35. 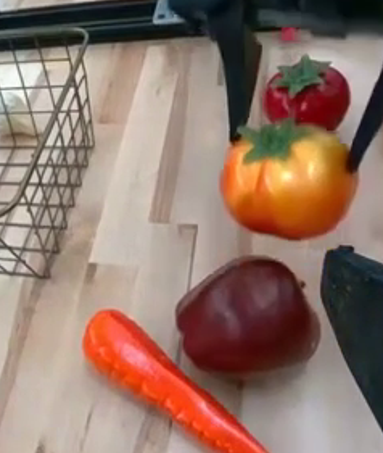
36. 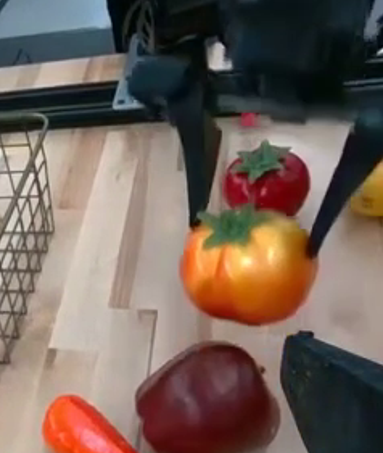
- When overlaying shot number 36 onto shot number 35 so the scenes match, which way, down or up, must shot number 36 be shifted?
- up
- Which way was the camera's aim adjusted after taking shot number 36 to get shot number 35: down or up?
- down
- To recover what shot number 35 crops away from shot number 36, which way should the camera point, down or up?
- up
